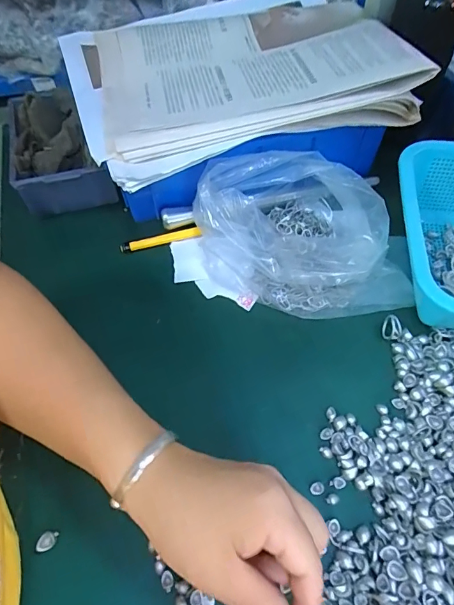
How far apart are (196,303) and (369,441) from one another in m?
0.187

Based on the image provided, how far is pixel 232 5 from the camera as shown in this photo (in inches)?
17.49

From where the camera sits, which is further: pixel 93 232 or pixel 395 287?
pixel 93 232

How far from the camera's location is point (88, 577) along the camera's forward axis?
267 millimetres

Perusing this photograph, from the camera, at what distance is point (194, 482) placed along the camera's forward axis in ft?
0.732

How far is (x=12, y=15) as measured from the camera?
2.045m

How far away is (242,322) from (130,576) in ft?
0.670

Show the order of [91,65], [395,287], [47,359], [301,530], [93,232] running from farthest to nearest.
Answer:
[93,232], [91,65], [395,287], [47,359], [301,530]

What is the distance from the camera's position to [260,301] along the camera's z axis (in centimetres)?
37.7

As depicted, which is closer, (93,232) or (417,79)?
(417,79)

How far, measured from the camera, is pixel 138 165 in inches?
13.29

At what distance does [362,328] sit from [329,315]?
0.031 meters

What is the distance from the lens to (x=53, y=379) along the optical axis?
255mm

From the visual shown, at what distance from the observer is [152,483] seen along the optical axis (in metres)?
0.223

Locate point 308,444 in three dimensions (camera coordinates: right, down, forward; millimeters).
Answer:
(62, 107, 310)

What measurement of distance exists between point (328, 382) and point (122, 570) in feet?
0.648

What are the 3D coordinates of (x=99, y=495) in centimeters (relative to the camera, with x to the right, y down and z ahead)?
(-8.9, 13.5, 29.2)

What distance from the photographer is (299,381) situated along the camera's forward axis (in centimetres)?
34.0

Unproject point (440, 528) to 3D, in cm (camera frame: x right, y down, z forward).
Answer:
(14.2, 15.0, 27.1)

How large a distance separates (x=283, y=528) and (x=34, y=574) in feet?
0.562

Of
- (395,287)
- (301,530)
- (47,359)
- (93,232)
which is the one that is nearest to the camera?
(301,530)

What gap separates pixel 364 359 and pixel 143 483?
210 mm

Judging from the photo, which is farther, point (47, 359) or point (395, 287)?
point (395, 287)
